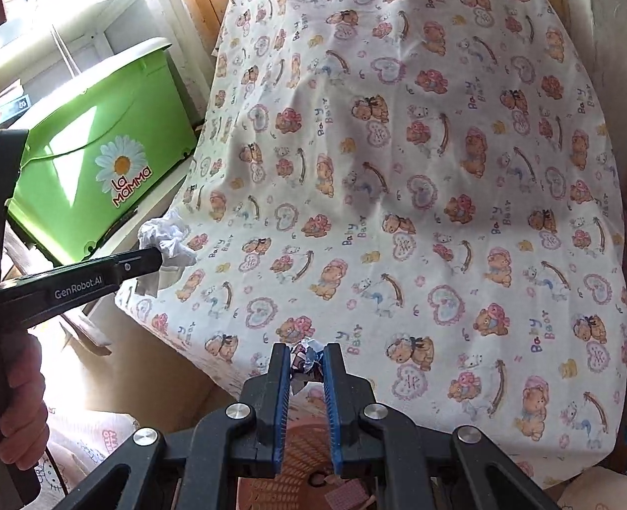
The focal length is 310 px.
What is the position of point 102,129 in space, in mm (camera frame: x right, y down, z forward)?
(-358, -222, 397)

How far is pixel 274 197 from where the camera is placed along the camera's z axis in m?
0.376

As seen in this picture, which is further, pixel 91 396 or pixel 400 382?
pixel 91 396

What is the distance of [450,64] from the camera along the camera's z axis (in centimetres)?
24.2

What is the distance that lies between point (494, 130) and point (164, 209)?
1.719ft

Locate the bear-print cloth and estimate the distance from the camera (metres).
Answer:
(406, 163), 0.292 metres

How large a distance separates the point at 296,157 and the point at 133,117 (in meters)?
0.356

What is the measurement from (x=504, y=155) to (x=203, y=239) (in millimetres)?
379

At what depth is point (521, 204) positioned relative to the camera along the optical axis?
0.259 metres

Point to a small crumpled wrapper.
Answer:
(307, 356)

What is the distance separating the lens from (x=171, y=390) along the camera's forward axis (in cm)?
57.3

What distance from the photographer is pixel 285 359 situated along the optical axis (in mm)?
103

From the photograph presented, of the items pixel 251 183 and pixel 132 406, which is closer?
pixel 251 183

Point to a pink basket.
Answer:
[302, 500]

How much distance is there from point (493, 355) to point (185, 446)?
0.209 metres

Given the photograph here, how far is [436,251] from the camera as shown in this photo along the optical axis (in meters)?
0.267

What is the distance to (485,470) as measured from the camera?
4.6cm

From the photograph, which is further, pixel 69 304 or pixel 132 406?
pixel 132 406

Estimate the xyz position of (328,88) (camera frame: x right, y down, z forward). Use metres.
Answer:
(0.016, -0.171, 0.279)

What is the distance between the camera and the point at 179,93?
0.574 metres
